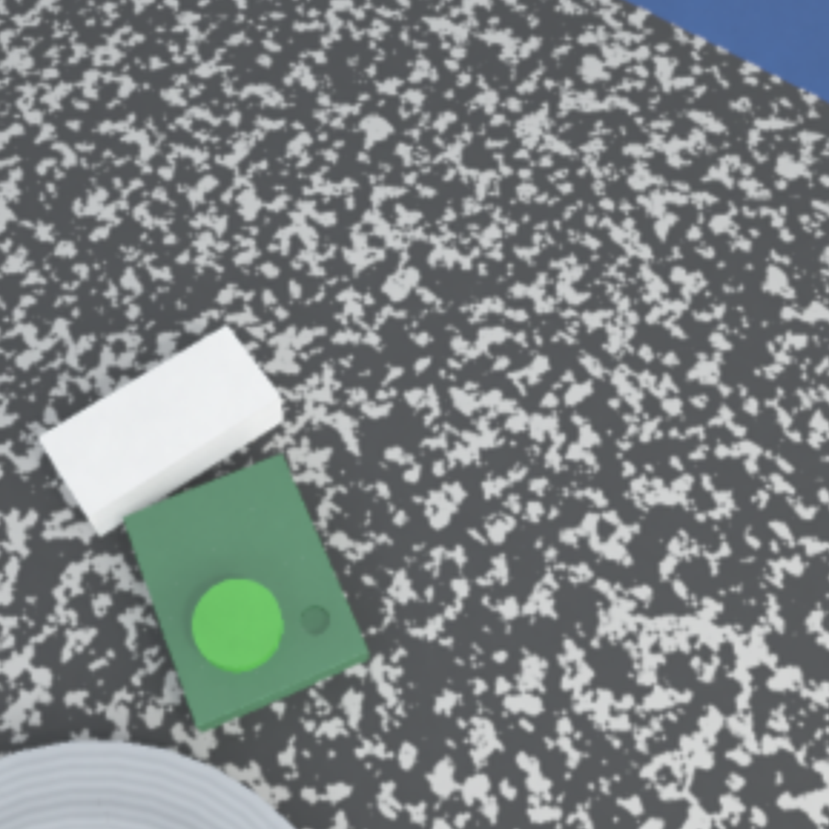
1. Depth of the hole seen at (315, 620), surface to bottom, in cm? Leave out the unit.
0.5
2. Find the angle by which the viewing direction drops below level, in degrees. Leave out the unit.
65
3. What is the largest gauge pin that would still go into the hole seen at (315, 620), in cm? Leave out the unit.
1.4
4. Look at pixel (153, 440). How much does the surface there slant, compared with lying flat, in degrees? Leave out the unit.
0
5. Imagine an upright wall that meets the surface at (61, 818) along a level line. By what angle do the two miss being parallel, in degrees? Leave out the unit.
81
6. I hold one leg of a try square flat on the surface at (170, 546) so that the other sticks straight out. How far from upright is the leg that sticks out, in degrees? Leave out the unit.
0
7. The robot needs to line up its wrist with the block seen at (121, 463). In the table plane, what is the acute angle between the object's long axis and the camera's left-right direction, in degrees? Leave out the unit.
37
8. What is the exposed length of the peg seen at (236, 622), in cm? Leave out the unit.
0.9
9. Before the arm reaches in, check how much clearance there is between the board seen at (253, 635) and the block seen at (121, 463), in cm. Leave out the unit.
0.5
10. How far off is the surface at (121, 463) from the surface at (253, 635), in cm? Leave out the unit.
10.8
